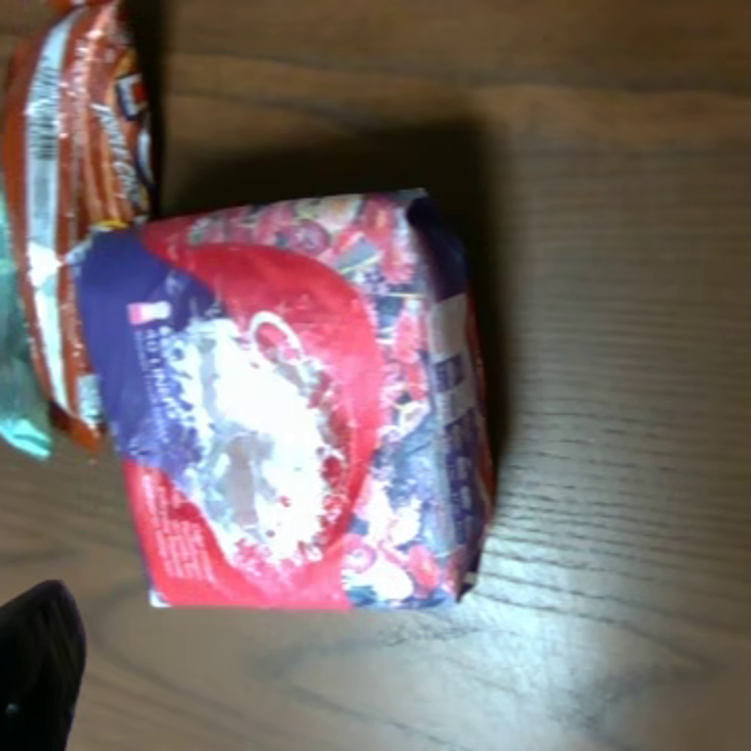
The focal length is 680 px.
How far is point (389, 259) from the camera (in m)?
0.18
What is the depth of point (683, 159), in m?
0.20
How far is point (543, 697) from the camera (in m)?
0.27
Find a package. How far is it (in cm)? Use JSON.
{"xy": [276, 313], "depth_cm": 19.3}
